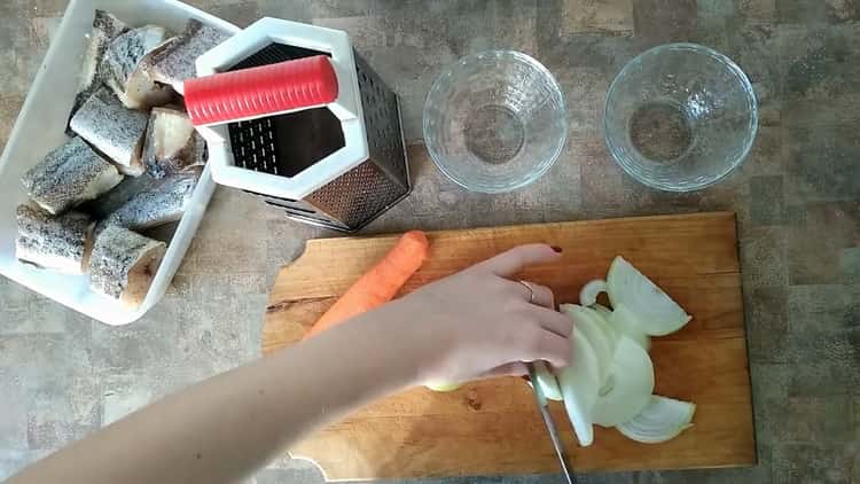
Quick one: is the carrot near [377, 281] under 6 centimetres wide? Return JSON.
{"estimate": true}

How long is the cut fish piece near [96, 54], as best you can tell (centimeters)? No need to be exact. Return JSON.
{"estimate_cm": 9}

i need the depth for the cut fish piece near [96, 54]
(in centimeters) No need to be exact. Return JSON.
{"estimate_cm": 96}

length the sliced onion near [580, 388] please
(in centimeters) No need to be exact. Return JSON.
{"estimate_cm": 8}

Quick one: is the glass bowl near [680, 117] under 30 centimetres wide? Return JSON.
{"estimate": true}

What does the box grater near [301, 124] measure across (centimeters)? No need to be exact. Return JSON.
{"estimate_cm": 12}

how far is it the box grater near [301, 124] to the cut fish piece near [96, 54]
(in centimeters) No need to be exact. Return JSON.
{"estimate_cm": 24}

